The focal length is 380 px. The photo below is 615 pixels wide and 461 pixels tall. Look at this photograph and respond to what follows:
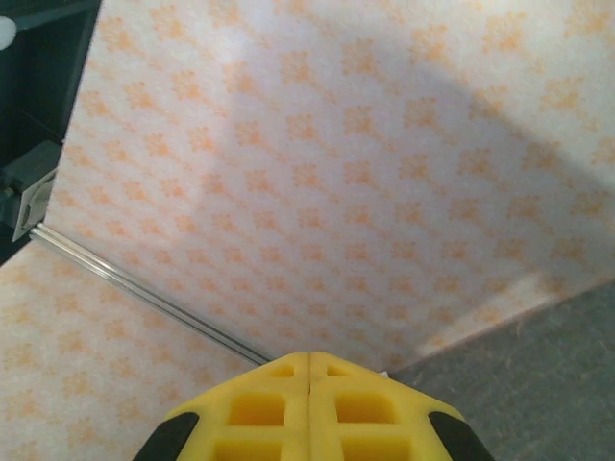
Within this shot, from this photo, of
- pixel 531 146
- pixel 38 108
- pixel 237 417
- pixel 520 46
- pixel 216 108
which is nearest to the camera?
pixel 237 417

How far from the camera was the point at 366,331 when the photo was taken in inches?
36.31

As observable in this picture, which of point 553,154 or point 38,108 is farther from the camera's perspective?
point 38,108

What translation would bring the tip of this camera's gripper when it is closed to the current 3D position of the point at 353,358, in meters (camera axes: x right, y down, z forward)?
(0.112, 0.318, 0.914)

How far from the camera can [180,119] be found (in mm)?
649

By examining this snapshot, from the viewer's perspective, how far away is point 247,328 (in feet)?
3.35

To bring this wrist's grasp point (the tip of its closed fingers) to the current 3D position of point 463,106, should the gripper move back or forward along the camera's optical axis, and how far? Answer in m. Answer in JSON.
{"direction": "forward", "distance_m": 0.449}

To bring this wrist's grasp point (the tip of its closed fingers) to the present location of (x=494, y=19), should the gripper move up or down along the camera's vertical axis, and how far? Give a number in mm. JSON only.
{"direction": "up", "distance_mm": 296}

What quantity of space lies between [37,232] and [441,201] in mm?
912

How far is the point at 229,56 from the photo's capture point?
56.3 centimetres

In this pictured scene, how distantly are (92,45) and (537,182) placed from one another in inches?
29.15

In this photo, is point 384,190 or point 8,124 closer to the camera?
point 384,190

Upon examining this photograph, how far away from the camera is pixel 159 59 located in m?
0.59

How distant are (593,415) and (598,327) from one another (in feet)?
0.48

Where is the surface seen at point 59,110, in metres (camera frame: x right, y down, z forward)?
(-2.399, -1.107, 3.536)

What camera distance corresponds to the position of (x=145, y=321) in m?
0.95

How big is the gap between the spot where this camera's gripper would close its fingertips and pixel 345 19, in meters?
0.52

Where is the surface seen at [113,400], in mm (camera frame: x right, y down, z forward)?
(-434, 379, 817)

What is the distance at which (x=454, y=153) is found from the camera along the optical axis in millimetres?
590

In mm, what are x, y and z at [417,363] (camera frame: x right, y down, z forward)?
(265, 340, 934)

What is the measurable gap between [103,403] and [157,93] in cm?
65.8

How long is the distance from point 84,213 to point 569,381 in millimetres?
1015

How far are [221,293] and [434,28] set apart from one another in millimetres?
733

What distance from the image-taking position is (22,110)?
3.60 m

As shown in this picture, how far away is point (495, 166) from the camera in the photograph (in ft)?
1.94

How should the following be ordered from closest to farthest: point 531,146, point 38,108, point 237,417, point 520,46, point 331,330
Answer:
point 237,417
point 520,46
point 531,146
point 331,330
point 38,108

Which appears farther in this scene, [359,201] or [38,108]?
[38,108]
